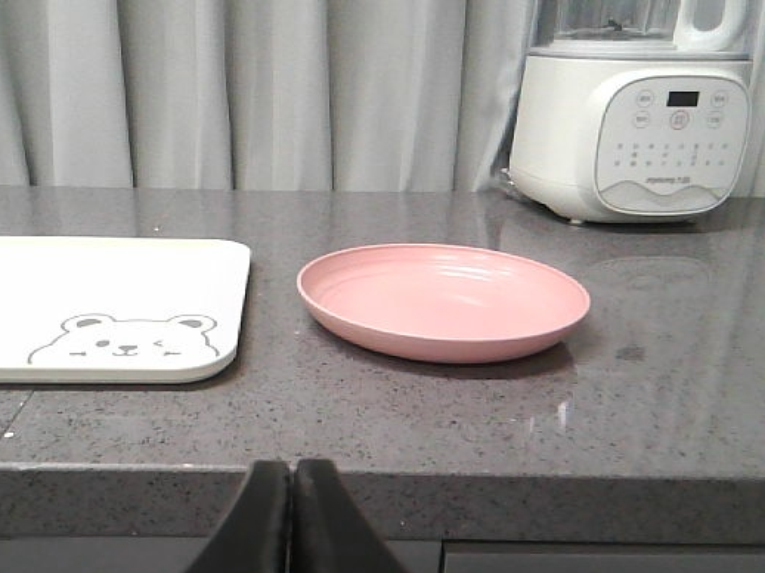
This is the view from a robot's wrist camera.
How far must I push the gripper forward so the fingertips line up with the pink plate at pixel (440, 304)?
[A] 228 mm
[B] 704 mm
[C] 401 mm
[C] 401 mm
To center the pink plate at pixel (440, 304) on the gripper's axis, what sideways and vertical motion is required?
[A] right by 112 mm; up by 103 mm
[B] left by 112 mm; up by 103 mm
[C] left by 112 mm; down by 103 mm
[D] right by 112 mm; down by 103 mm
[D] right by 112 mm; down by 103 mm
